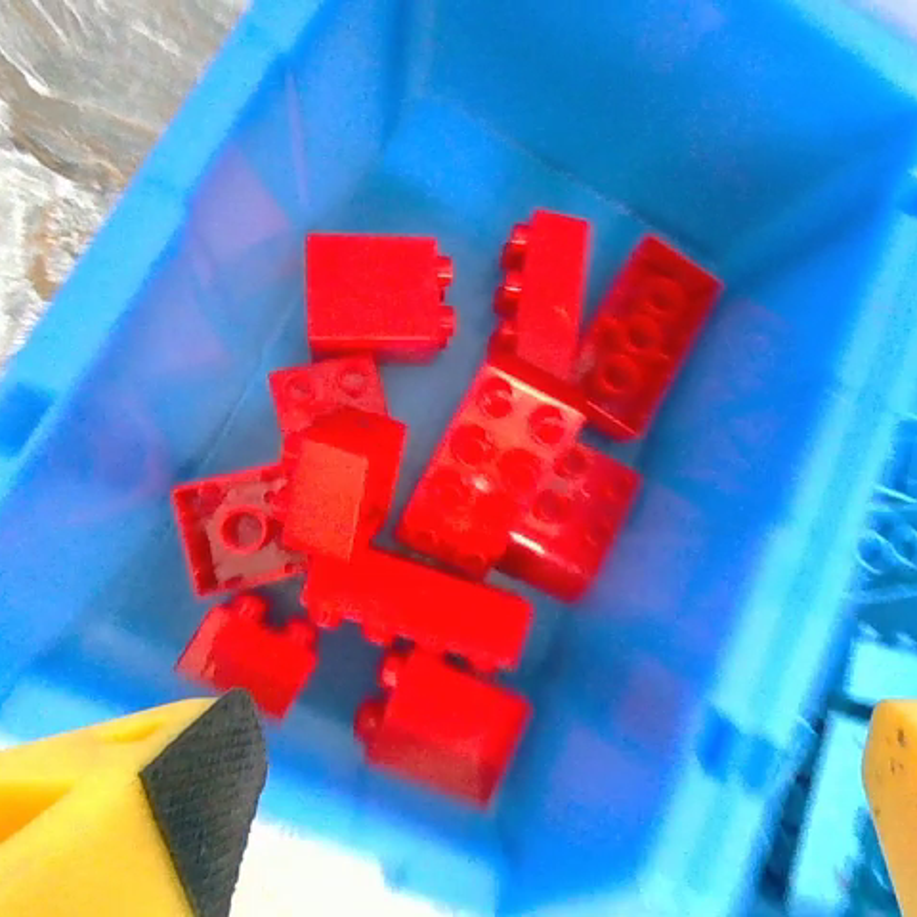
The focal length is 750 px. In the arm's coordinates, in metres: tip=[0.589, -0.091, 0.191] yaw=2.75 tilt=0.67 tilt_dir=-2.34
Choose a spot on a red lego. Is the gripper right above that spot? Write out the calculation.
Red lego: pixel (658, 304)
Spot straight below the gripper: (433, 657)
Gap right in the image ≈ 0.074 m
Gap up in the image ≈ 0.114 m
Image right, in the arm's axes = (cos(yaw), sin(yaw)) = (cos(2.75), sin(2.75)) = (-0.924, 0.382)
Image up, in the arm's axes = (-sin(yaw), cos(yaw)) = (-0.382, -0.924)
Move = gap right * image right + gap up * image up = 0.074 * (-0.924, 0.382) + 0.114 * (-0.382, -0.924) = (-0.112, -0.077) m
Target = tip + move = (0.589, -0.091) + (-0.112, -0.077) = (0.477, -0.168) m
Distance to move = sqrt((-0.112)^2 + (-0.077)^2) = 0.136 m
Lined up (within 0.02 m)? 0.136 >= 0.02, so no
